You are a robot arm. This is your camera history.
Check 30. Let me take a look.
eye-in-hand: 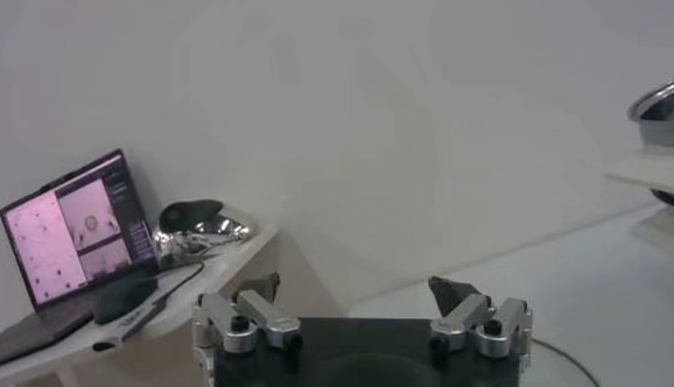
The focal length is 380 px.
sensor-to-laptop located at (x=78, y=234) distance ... 0.86 m
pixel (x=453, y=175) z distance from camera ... 0.67 m
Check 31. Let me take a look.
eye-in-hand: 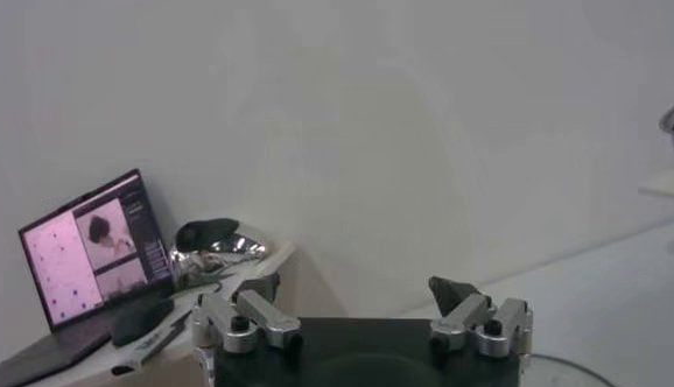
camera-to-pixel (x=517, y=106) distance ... 0.62 m
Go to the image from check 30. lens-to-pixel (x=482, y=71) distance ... 0.63 m
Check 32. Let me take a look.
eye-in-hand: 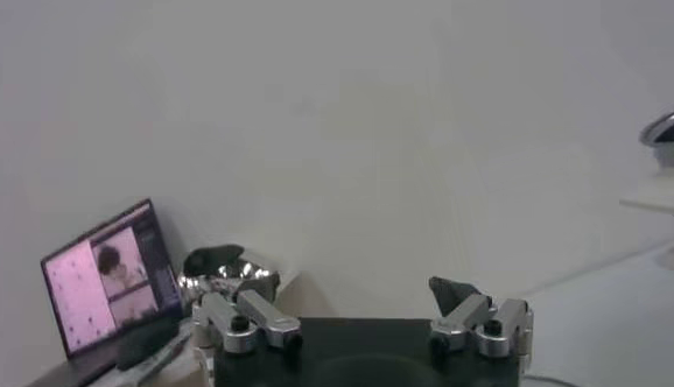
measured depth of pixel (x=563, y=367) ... 0.44 m
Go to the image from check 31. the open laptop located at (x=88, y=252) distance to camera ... 0.87 m
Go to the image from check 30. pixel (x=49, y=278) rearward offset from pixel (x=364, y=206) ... 0.18 m
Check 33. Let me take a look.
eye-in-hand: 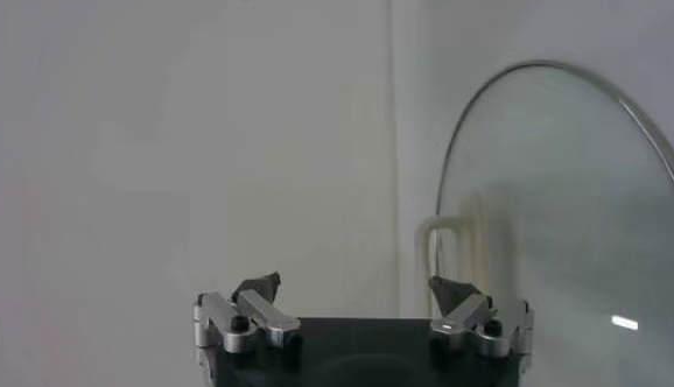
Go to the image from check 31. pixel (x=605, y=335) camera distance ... 0.44 m
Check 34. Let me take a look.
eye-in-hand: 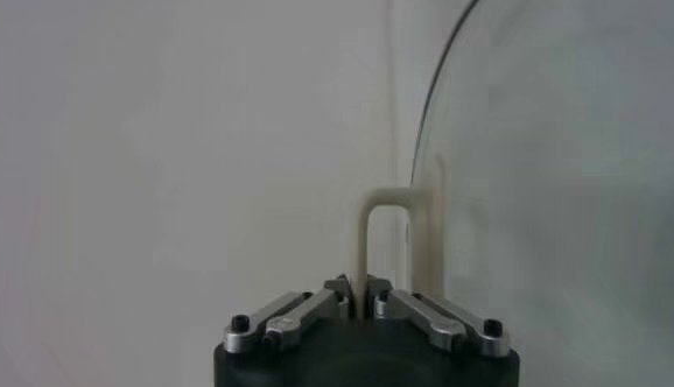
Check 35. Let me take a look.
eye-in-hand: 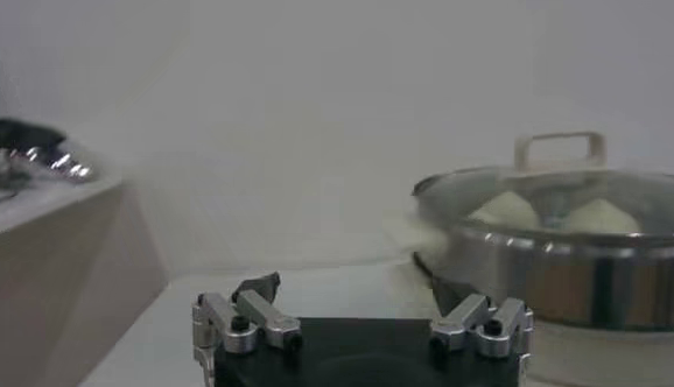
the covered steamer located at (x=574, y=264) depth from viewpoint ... 0.26 m
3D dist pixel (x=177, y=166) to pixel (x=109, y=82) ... 0.20 m
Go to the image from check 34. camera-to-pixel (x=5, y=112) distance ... 0.51 m
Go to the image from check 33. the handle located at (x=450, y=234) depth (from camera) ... 0.38 m
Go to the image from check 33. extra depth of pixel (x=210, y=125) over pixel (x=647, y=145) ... 0.43 m
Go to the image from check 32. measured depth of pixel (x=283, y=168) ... 0.75 m
